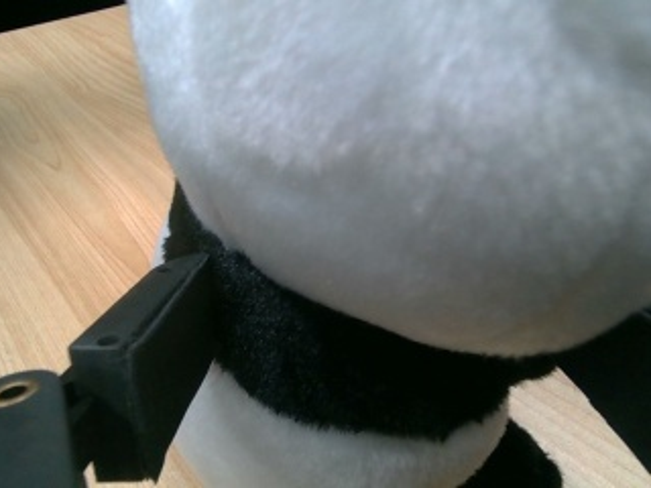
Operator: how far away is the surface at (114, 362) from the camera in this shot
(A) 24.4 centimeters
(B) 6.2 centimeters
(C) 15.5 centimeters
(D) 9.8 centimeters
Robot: B
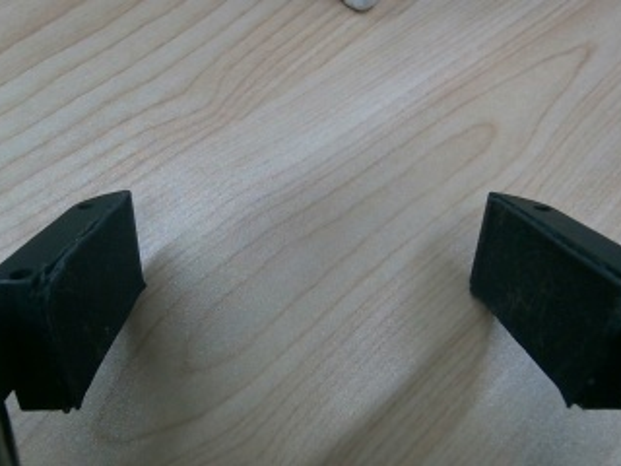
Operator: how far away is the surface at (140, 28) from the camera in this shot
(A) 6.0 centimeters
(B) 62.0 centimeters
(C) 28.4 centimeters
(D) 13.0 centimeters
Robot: D
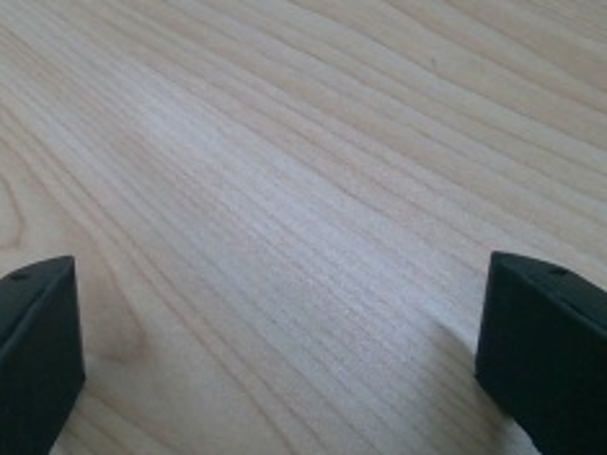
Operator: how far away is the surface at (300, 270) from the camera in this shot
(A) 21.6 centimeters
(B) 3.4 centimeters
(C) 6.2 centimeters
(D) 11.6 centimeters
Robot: D
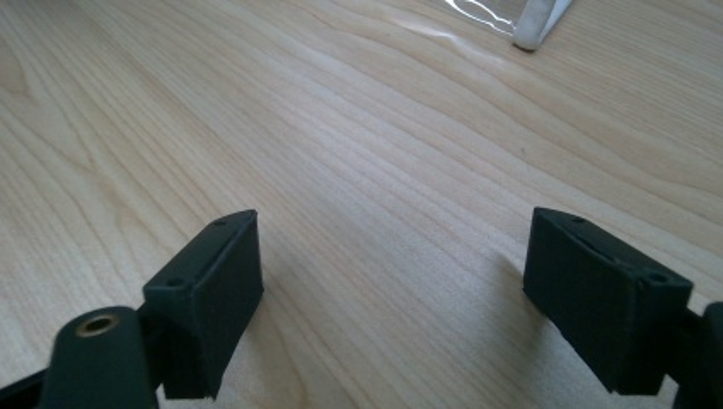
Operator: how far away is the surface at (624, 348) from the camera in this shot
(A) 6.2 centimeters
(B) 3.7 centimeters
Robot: A
